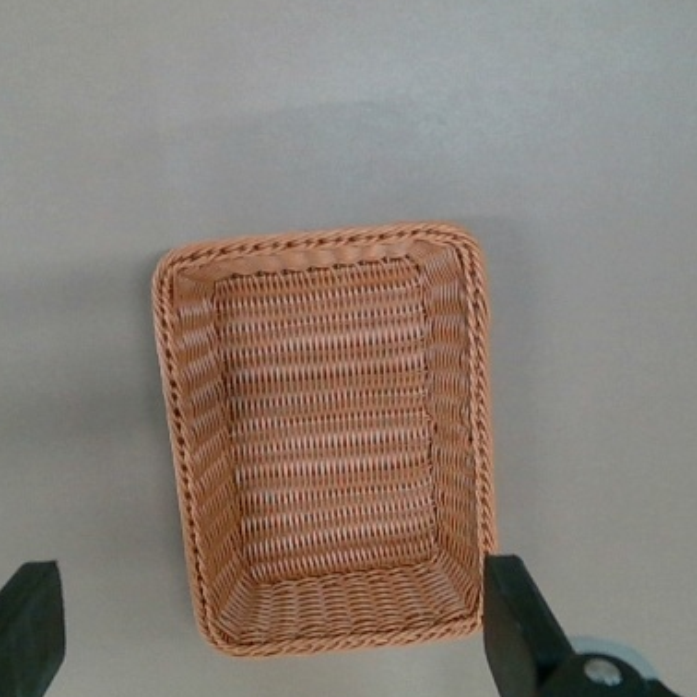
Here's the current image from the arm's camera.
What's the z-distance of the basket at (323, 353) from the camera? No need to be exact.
58 cm

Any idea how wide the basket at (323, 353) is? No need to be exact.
24 cm

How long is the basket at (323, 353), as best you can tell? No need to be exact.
33 cm

